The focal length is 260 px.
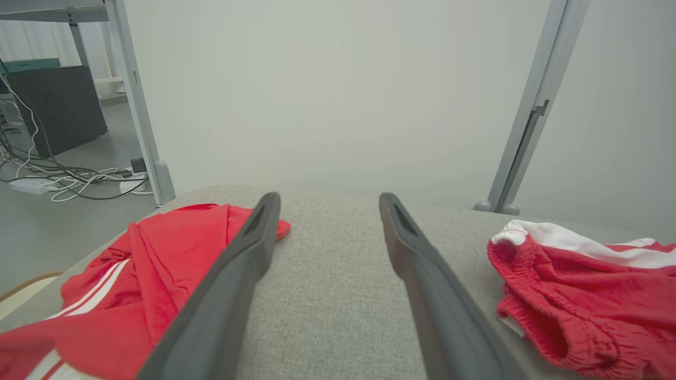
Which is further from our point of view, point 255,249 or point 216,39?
point 216,39

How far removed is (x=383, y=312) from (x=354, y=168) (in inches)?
19.66

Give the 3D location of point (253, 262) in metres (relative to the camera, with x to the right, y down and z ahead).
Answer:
(-0.025, 0.023, 0.075)

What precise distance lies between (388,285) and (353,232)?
0.089 metres

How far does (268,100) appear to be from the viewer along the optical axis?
660mm

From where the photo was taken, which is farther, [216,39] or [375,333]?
[216,39]

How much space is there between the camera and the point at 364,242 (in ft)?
0.996

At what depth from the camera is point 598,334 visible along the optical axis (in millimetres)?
161

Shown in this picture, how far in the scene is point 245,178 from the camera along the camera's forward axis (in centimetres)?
77.8

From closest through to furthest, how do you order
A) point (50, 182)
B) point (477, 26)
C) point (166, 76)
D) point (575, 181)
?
point (477, 26) → point (575, 181) → point (166, 76) → point (50, 182)

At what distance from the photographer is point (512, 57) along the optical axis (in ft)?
1.710

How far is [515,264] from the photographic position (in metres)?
0.218

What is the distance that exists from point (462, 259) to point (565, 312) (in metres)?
0.105

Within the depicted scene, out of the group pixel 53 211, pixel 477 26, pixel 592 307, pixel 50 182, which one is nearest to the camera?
pixel 592 307

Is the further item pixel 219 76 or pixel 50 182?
pixel 50 182

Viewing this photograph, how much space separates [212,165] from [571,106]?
0.930 m

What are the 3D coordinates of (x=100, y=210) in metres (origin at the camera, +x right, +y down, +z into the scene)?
(-0.934, 0.111, 0.980)

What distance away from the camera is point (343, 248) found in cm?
29.1

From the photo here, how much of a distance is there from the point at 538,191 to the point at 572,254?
0.499 metres

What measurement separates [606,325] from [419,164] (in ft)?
1.665

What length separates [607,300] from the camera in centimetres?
19.7

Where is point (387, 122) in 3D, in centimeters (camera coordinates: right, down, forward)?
(12.1, -14.6, 62.7)

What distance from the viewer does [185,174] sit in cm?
82.1
